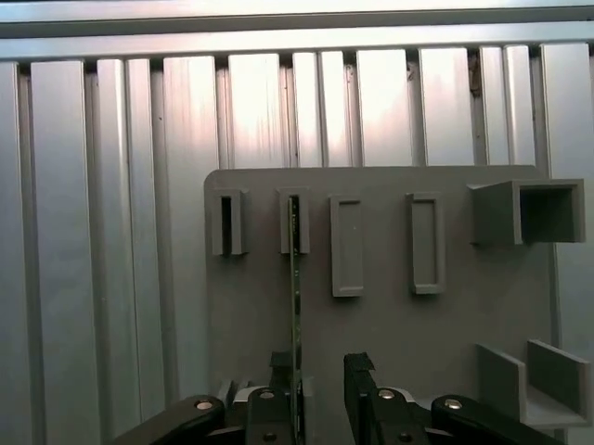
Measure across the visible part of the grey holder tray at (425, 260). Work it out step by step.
True span ≈ 20.6 cm
Edges: (209, 309), (549, 300)
Span in the image = √((549 − 209)² + (309 − 300)²) = 340 px
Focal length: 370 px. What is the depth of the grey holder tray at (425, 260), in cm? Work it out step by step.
Distance = focal length × true span ÷ span in the image = 370 × 20.6 ÷ 340 = 22.4 cm
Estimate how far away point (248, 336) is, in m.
0.215
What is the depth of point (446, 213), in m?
0.220
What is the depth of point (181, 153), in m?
0.224
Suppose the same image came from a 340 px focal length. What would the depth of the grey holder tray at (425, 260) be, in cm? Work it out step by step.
Distance = focal length × true span ÷ span in the image = 340 × 20.6 ÷ 340 = 20.6 cm
